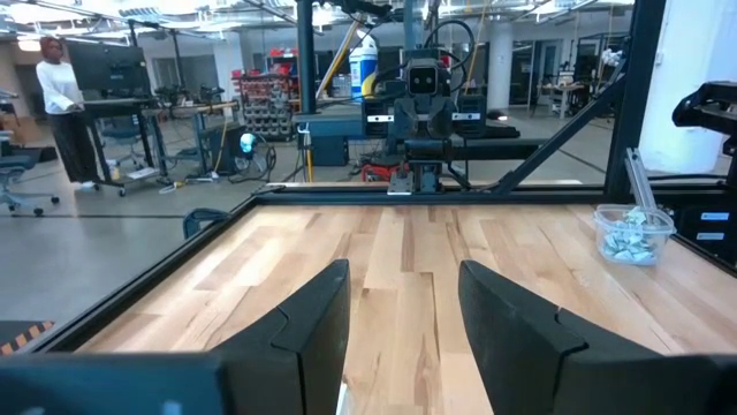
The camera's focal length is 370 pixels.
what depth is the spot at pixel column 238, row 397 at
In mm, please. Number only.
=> 37
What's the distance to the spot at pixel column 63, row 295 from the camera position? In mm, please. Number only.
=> 1750
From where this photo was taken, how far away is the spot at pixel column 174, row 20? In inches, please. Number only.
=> 130.0
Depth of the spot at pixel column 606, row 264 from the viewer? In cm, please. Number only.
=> 39.8
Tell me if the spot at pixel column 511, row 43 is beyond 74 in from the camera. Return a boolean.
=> True
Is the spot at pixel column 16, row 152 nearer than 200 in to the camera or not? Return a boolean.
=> True
